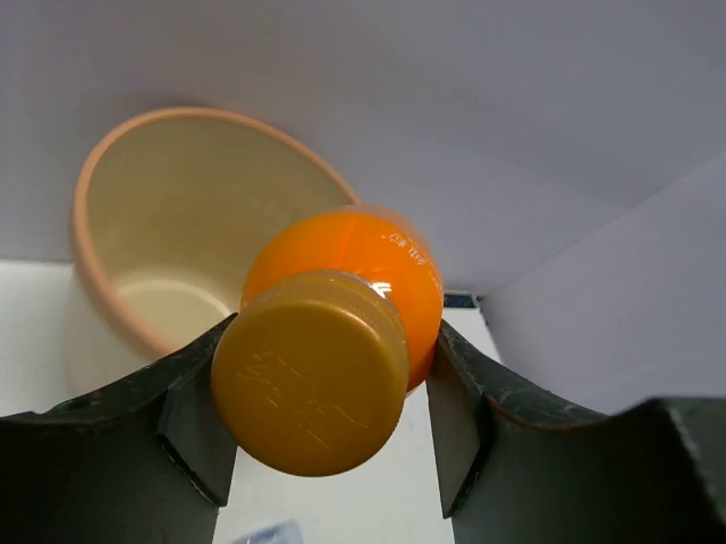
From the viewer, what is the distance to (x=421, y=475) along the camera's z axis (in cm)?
8.6

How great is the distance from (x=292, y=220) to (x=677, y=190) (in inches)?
24.58

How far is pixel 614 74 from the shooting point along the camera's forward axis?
0.463 meters

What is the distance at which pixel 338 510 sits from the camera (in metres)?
0.521

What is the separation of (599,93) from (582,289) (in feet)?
1.358

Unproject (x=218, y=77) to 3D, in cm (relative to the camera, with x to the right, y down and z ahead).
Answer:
(-10.6, -15.6, 34.6)

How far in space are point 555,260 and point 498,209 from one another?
0.275 metres

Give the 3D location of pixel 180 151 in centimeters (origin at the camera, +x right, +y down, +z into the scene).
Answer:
(-14.4, -10.4, 36.9)

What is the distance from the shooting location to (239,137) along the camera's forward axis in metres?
0.388

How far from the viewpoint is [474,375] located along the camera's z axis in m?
0.091

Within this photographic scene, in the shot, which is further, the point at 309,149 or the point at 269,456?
the point at 309,149

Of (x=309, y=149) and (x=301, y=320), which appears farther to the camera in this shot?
(x=309, y=149)

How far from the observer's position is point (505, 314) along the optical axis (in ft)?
3.021

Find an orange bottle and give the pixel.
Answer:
(363, 272)

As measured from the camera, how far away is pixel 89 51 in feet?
0.993

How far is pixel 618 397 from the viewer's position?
0.739 meters

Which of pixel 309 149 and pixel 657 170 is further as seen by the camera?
pixel 657 170

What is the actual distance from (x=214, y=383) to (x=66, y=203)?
16.53 inches
